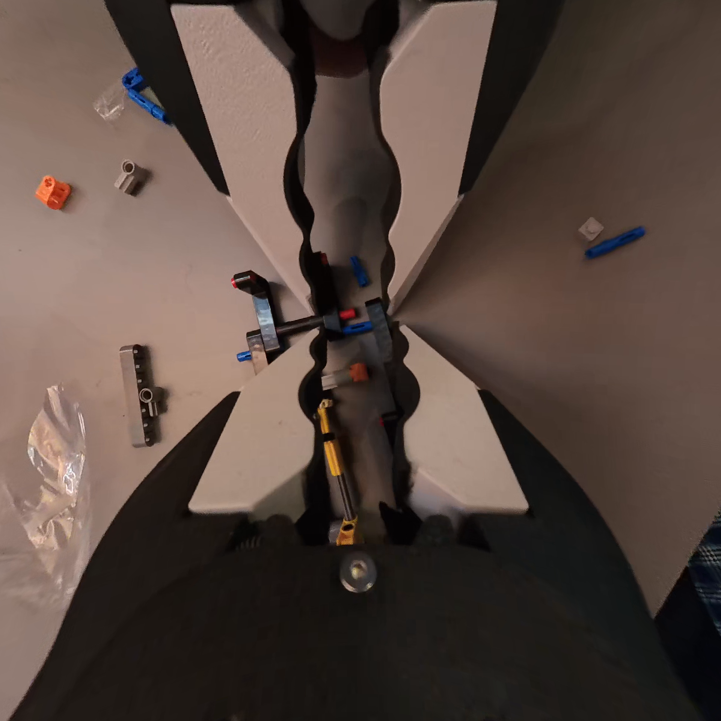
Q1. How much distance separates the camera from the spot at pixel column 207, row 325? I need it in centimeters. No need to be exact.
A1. About 16 cm

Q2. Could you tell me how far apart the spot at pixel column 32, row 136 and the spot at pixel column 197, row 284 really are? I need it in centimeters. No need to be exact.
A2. About 13 cm

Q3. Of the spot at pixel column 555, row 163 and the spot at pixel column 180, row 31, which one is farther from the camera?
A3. The spot at pixel column 555, row 163

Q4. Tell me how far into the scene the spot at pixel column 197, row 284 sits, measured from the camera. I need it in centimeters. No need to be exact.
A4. About 16 cm

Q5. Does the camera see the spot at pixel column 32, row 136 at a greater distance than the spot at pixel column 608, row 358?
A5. Yes

